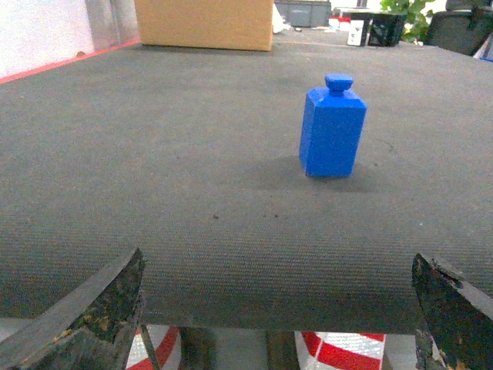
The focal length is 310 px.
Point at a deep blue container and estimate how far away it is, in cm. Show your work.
Pixel: (334, 109)
Edges: (326, 176), (340, 74)
Size in pixels = sqrt((340 - 326)^2 + (176 - 74)^2) = 103 px
Real size: about 9.2 cm
Distance from the camera = focal length * real size / size in pixels = 310 * 9.2 / 103 = 27.7 cm
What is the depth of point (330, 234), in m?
0.23
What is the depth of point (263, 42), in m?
1.04
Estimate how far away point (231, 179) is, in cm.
29.3
